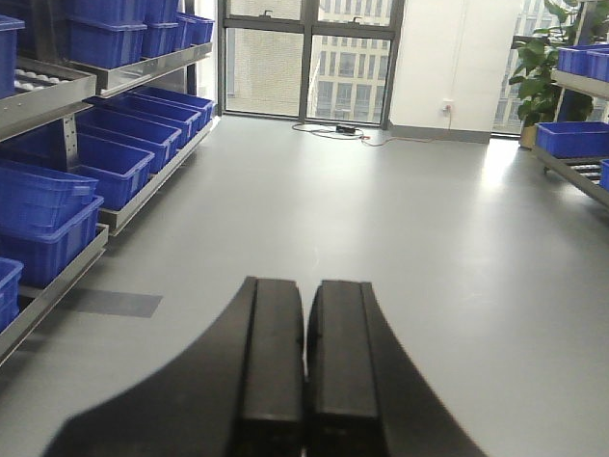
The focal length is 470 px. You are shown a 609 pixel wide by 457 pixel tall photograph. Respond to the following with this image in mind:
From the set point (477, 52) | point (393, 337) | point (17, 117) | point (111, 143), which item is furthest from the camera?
point (477, 52)

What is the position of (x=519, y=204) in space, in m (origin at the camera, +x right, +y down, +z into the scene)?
(1.242, -0.138, 2.808)

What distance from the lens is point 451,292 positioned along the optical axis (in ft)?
6.289

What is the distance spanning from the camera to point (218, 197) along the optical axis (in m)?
2.578

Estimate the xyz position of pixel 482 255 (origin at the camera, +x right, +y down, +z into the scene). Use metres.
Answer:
(0.803, 0.119, 2.203)

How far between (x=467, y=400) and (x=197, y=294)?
38.20 inches

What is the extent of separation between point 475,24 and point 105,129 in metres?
2.976

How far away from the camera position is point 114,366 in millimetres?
1423

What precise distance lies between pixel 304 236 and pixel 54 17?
130.1cm

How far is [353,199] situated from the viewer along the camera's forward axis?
8.712ft

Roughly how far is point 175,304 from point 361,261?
0.795 metres

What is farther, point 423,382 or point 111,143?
point 111,143

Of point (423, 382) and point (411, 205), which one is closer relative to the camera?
point (423, 382)

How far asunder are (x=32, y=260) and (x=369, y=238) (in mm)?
1408

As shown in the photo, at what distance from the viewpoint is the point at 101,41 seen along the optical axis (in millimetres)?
1533

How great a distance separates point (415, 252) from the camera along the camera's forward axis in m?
2.181

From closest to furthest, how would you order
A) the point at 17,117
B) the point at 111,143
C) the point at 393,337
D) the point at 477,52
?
1. the point at 393,337
2. the point at 17,117
3. the point at 111,143
4. the point at 477,52

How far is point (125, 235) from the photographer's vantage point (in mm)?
2151

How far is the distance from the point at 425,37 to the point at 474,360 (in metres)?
2.993

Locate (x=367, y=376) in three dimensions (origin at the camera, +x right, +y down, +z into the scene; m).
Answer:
(0.011, 0.027, 0.089)

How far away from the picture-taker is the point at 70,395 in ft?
4.314

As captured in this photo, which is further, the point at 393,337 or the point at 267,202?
the point at 267,202

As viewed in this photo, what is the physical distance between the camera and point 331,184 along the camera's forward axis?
2842 millimetres
